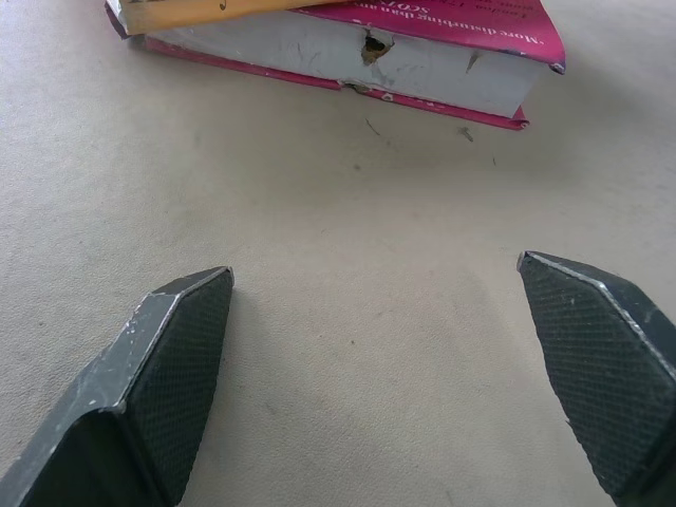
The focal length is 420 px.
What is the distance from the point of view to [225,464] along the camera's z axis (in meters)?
0.085

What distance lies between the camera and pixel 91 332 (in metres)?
0.094

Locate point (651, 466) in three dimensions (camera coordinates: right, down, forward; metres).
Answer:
(0.046, 0.031, 0.061)

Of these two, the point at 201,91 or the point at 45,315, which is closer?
the point at 45,315

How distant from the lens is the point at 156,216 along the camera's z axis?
0.378 ft

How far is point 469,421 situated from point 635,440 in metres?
0.040

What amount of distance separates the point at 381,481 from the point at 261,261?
61mm

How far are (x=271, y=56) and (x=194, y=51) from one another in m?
0.029

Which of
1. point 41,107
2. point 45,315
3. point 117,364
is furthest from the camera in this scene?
point 41,107

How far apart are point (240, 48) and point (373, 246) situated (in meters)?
0.094

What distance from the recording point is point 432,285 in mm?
120

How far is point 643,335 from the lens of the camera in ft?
0.208

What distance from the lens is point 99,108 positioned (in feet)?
0.449

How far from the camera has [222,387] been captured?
0.307 feet

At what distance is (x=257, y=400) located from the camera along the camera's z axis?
9.3cm

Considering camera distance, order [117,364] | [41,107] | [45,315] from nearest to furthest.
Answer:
1. [117,364]
2. [45,315]
3. [41,107]

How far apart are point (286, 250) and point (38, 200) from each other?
6.8 centimetres

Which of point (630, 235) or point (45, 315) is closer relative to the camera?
point (45, 315)

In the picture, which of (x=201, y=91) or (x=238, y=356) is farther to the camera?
(x=201, y=91)

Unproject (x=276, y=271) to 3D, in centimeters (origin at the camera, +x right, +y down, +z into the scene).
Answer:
(-1.7, 0.5, 11.2)

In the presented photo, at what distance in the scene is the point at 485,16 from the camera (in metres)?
0.161

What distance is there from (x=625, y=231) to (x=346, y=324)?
0.382ft

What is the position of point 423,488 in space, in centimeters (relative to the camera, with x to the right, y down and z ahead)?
(1.8, 5.0, 8.9)
